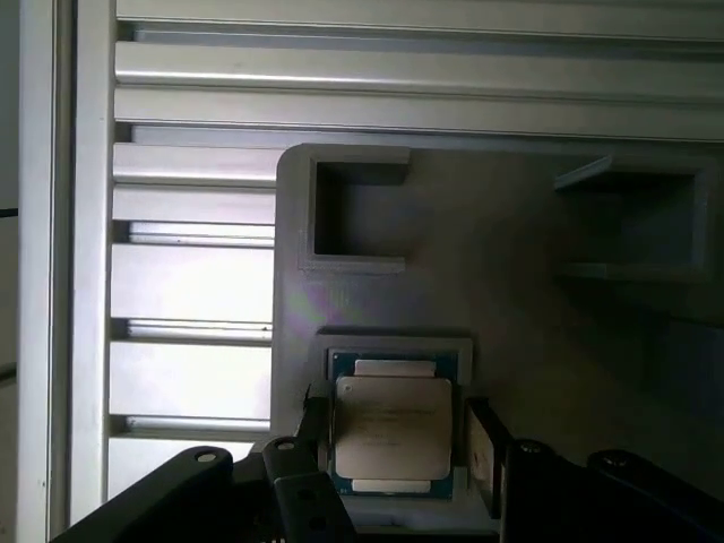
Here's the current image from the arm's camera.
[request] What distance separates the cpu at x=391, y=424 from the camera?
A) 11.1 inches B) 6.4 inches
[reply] B) 6.4 inches
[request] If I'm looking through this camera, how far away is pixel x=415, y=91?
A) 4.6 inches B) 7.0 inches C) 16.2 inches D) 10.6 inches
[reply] B) 7.0 inches
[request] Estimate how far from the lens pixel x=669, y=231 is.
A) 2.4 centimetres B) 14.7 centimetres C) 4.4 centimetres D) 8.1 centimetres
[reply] B) 14.7 centimetres
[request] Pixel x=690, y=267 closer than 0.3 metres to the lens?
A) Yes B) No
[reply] A) Yes
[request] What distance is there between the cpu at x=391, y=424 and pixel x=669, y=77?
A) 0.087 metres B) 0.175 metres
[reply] B) 0.175 metres
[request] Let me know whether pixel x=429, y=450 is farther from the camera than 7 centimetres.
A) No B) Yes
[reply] B) Yes
